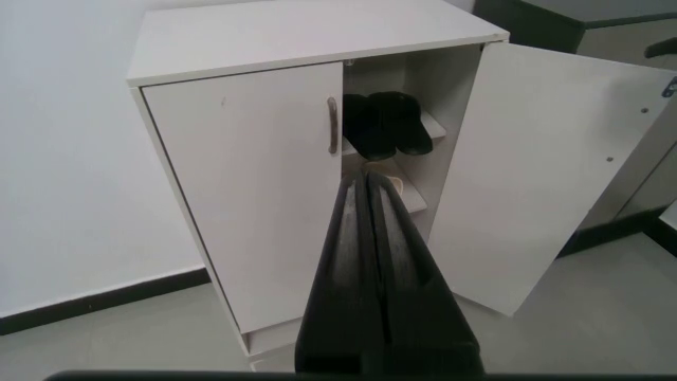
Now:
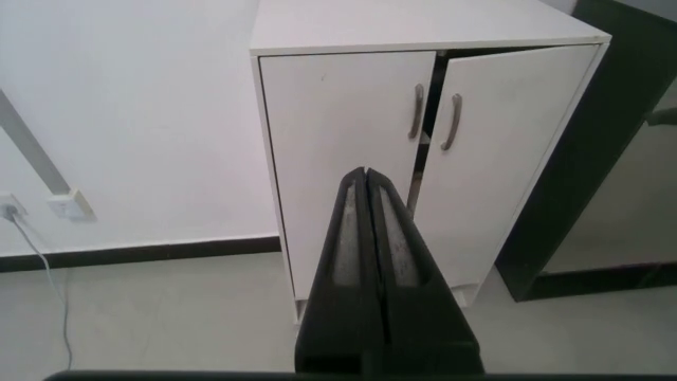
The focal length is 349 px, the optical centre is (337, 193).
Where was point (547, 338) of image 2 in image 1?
[496, 320]
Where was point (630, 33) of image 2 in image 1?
[533, 28]
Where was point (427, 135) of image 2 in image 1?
[352, 146]
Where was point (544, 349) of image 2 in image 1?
[494, 332]
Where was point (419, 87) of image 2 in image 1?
[331, 100]
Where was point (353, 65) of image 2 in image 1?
[254, 84]
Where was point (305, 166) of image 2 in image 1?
[221, 197]
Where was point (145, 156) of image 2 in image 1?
[40, 201]
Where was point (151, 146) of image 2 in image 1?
[46, 189]
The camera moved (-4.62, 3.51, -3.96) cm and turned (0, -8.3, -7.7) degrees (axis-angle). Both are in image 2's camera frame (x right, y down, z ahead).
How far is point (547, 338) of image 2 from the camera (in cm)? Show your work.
Match in image 1: (496, 320)
Lens distortion: small
Without the rotation = (496, 320) rotated by (0, 8.3, 7.7) degrees = (541, 355)
Parallax in y = 355 - 338 = 17 px
Pixels from centre = 355 - 193 = 162 px
Depth = (focal length · move down - pixels from centre · move ahead) / parallax = (349 · 3.51 - 162 · (-3.96)) / 17 = (1224.99 - (-641.52)) / 17 = 1866.51 / 17 = 109.8 cm
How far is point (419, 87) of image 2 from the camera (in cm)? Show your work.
Match in image 1: (331, 100)
Lens distortion: small
Without the rotation = (331, 100) rotated by (0, 8.3, 7.7) degrees = (394, 102)
Parallax in x = 394 - 419 = -25 px
Pixels from centre = 394 - 337 = 57 px
Depth = (focal length · move right - pixels from centre · move ahead) / parallax = (349 · (-4.62) - 57 · (-3.96)) / (-25) = (-1612.38 - (-225.72)) / (-25) = -1386.66 / (-25) = 55.5 cm
